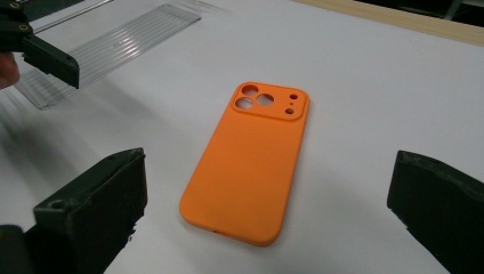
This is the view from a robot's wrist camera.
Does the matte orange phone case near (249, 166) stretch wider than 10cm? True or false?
false
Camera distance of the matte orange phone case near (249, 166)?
0.194m
